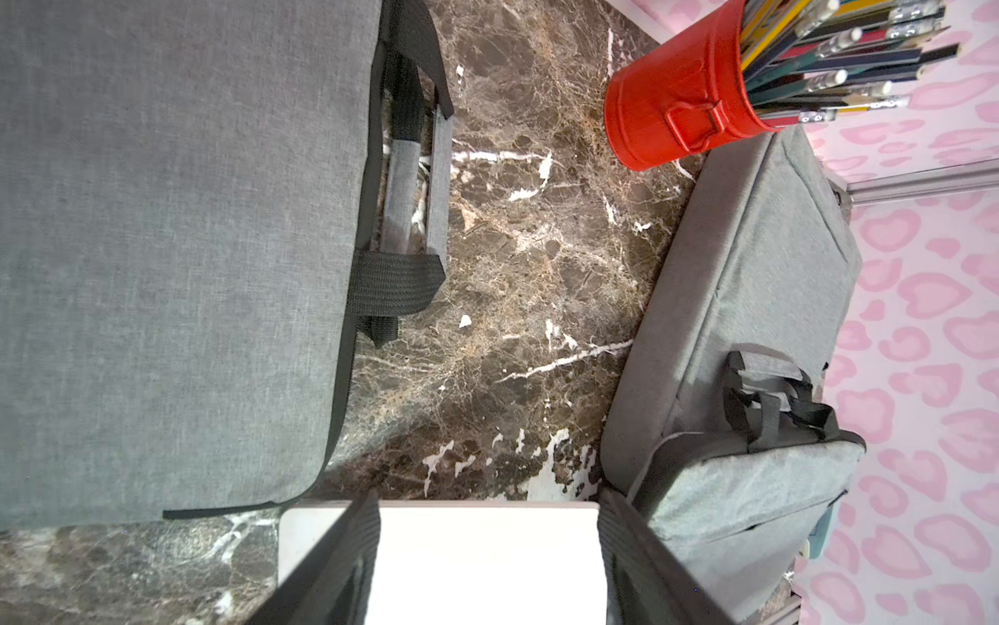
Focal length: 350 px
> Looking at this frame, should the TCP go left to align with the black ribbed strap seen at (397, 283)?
yes
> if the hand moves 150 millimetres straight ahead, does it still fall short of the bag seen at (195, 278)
no
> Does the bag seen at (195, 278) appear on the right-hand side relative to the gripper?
no
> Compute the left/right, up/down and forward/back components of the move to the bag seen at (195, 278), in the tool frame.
Left: 13.9 centimetres, up: 2.6 centimetres, forward: 9.2 centimetres.
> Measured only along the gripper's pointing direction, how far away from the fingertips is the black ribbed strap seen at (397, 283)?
Approximately 13.7 centimetres.
